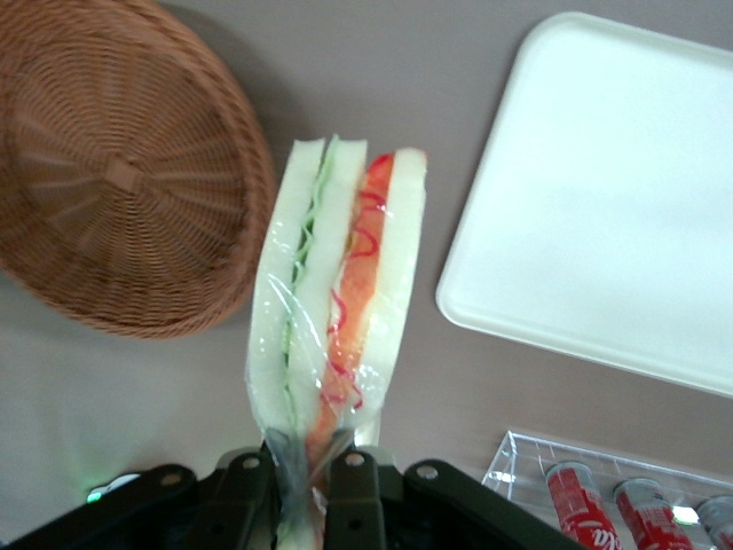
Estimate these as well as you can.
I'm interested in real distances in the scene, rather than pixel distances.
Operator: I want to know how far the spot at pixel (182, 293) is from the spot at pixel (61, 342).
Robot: 204 mm
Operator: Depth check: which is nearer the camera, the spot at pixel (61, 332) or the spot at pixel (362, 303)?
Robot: the spot at pixel (362, 303)
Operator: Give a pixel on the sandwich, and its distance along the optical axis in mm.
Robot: (339, 292), 137 mm
